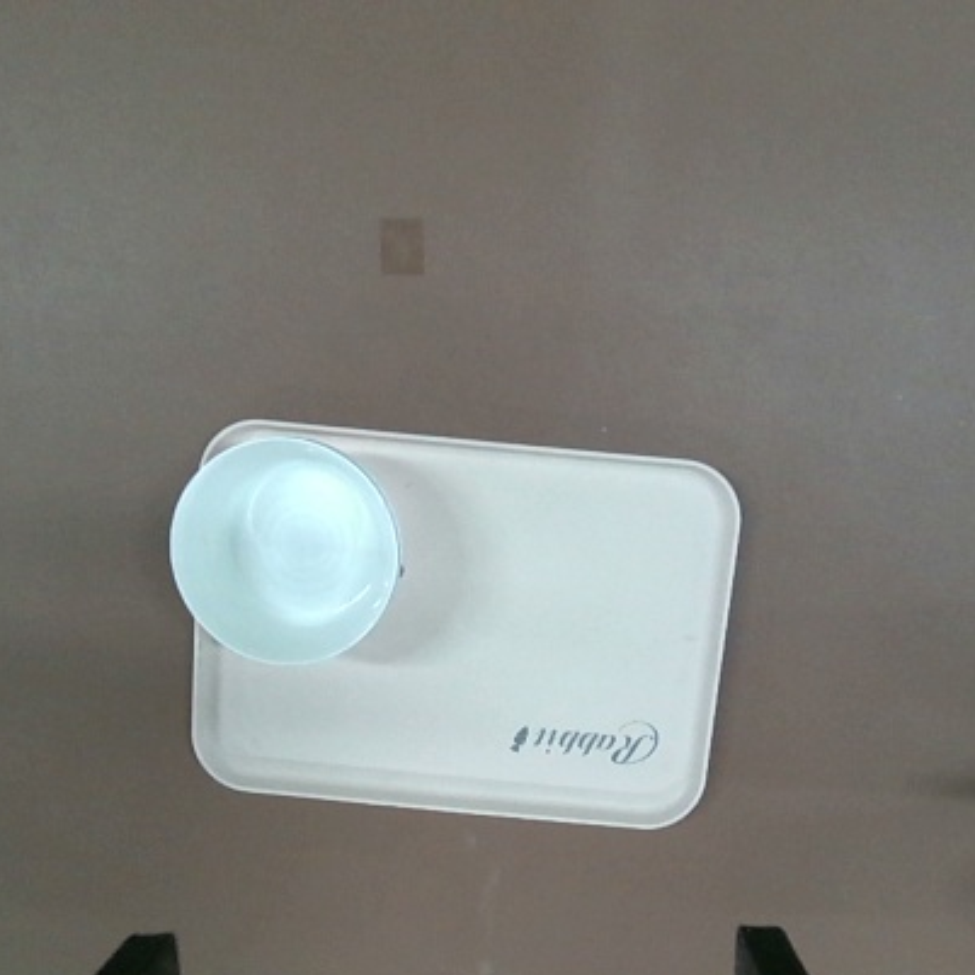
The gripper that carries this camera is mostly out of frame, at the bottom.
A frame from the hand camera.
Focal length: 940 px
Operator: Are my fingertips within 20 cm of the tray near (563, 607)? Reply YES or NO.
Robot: NO
